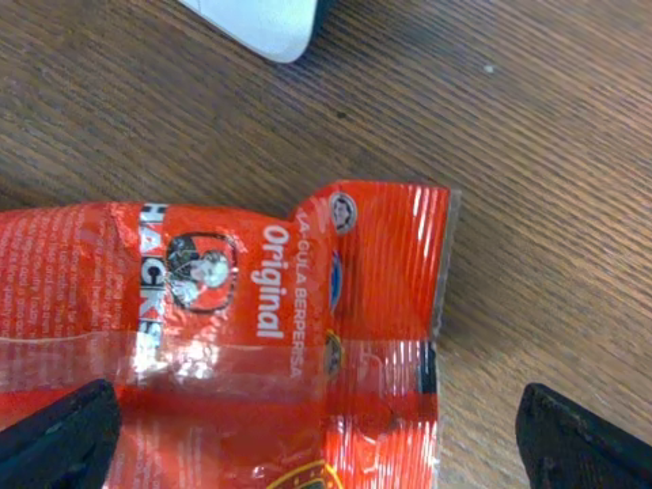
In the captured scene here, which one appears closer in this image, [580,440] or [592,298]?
[580,440]

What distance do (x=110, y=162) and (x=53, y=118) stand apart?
0.073ft

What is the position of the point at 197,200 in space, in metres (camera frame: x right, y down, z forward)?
(-0.037, -0.013, 0.127)

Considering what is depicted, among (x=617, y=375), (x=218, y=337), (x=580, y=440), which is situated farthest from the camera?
(x=617, y=375)

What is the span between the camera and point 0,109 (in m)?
0.128

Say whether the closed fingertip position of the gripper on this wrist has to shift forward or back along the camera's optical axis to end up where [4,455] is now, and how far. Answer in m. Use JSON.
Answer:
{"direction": "back", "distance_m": 0.033}

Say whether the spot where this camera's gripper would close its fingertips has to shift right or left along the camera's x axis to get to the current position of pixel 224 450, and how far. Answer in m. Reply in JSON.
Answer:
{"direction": "left", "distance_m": 0.020}

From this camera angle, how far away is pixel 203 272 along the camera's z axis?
97 millimetres

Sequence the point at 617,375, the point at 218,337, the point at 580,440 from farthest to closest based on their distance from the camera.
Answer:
the point at 617,375, the point at 218,337, the point at 580,440

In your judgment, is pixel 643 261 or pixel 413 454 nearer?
pixel 413 454

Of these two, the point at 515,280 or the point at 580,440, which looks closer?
the point at 580,440

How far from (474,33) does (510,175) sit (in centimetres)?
4.5

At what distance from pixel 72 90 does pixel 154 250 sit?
0.224ft

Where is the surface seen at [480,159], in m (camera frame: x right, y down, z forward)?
(0.045, -0.025, 0.131)

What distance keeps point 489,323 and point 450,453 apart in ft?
0.122

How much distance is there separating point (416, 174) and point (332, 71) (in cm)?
4.0

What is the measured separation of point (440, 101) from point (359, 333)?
0.074 metres

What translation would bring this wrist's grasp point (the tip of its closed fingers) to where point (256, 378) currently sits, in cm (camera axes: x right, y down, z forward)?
(-1.3, -0.5, 0.2)

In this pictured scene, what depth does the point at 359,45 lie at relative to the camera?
133 millimetres

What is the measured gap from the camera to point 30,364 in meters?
0.093

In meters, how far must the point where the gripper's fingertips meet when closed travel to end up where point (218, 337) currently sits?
0.026

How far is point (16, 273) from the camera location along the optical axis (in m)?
0.094

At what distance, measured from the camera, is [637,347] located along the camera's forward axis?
4.98 inches

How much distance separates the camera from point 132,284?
97 mm

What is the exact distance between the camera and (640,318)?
12.7cm

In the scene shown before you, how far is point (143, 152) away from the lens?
12.8cm

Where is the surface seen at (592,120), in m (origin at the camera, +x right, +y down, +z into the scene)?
(0.080, -0.037, 0.133)
